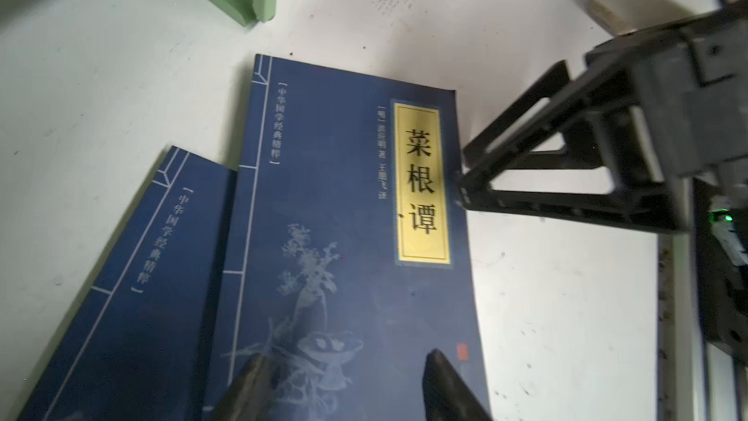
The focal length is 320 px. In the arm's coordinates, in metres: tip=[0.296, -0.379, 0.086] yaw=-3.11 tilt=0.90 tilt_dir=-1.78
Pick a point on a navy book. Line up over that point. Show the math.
Navy book: at (111, 411)
Going straight down, the gripper lands at: (312, 352)
Gap right in the picture ~ -0.078 m
Gap up in the picture ~ -0.018 m
Picture right, in the arm's axes = (cos(yaw), sin(yaw)) = (cos(-3.11), sin(-3.11)) = (-1.000, -0.032)
Picture up, in the arm's axes = (-sin(yaw), cos(yaw)) = (0.032, -1.000)
Move = gap right * picture right + gap up * picture up = -0.078 * (-1.000, -0.032) + (-0.018) * (0.032, -1.000) = (0.077, 0.020) m
New position = tip + move = (0.296, -0.379) + (0.077, 0.020) = (0.373, -0.359) m
Length of the move = sqrt(0.077**2 + 0.020**2) = 0.080 m
Already lined up (within 0.02 m)? 0.080 >= 0.02, so no
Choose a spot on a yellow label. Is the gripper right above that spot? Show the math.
Yellow label: at (424, 245)
Going straight down, the gripper lands at: (312, 352)
Gap right in the picture ~ 0.060 m
Gap up in the picture ~ 0.049 m
Picture right, in the arm's axes = (cos(yaw), sin(yaw)) = (cos(-3.11), sin(-3.11)) = (-1.000, -0.032)
Picture up, in the arm's axes = (-sin(yaw), cos(yaw)) = (0.032, -1.000)
Move = gap right * picture right + gap up * picture up = 0.060 * (-1.000, -0.032) + 0.049 * (0.032, -1.000) = (-0.058, -0.051) m
New position = tip + move = (0.296, -0.379) + (-0.058, -0.051) = (0.238, -0.430) m
Length of the move = sqrt((-0.058)**2 + (-0.051)**2) = 0.077 m
Lined up (within 0.02 m)? 0.077 >= 0.02, so no
